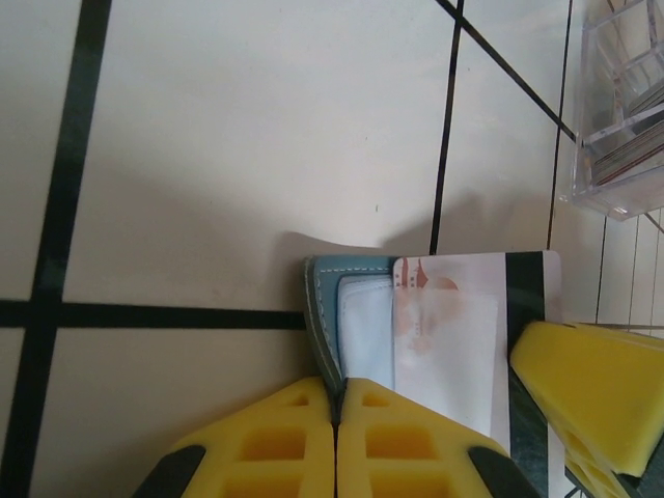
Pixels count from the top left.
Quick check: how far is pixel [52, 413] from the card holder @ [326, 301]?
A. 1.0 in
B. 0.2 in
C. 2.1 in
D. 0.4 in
C. 2.1 in
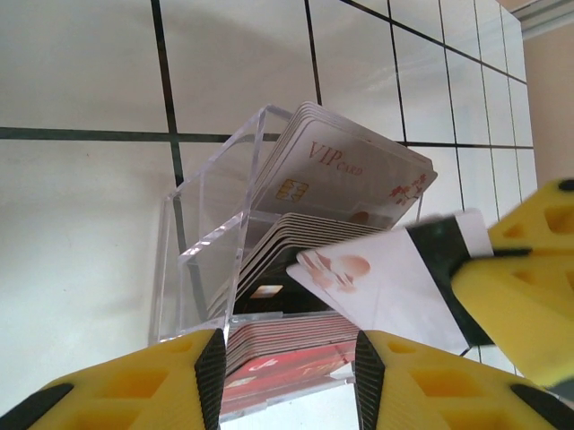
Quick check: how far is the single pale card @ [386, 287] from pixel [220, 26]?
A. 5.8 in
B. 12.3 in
A. 5.8 in
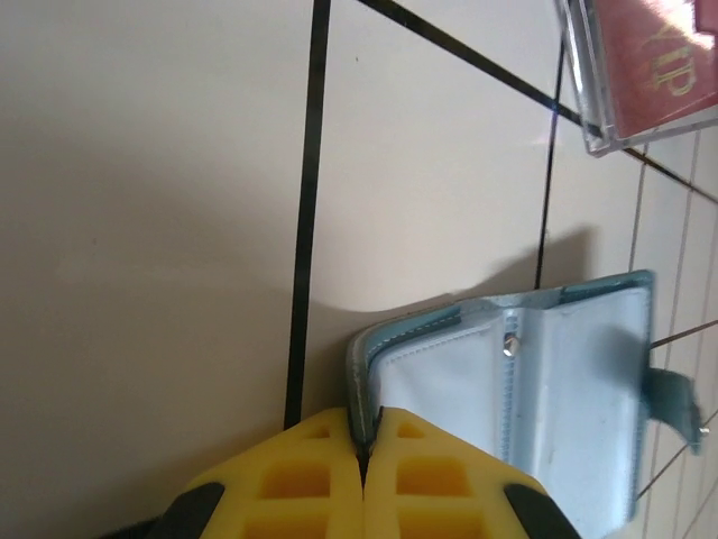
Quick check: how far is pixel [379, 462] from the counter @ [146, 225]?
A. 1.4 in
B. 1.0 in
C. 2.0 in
C. 2.0 in
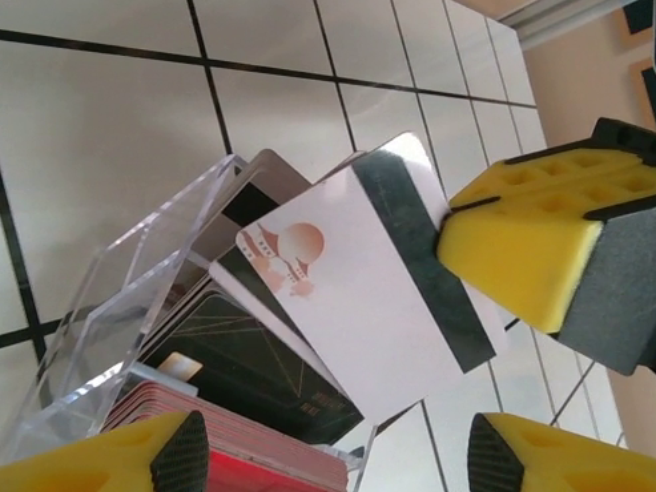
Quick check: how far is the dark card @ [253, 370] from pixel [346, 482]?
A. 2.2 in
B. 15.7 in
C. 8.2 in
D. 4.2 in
A. 2.2 in
